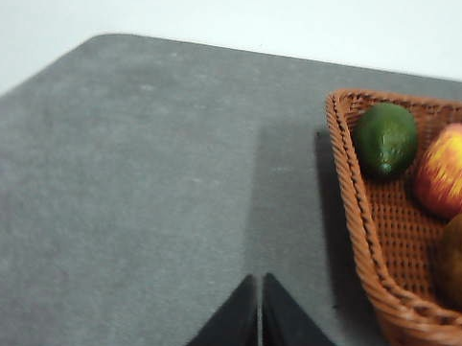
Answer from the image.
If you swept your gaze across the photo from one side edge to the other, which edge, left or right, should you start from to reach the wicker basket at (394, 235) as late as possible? left
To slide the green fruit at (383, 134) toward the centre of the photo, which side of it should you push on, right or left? right
